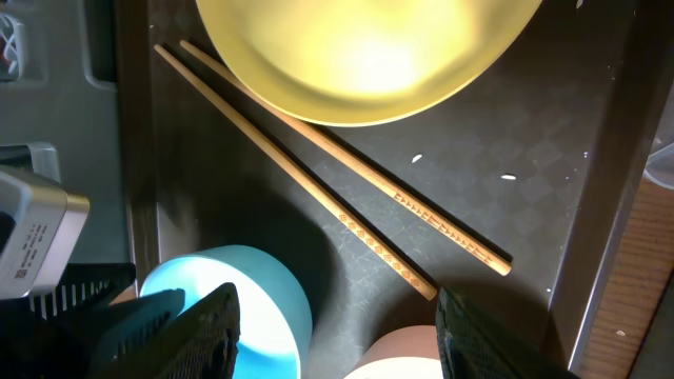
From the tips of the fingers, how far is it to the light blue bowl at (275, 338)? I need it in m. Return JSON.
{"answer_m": 0.177}
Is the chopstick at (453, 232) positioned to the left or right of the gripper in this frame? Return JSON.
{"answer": "right"}
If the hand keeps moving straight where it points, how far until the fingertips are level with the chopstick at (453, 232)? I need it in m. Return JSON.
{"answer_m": 0.089}
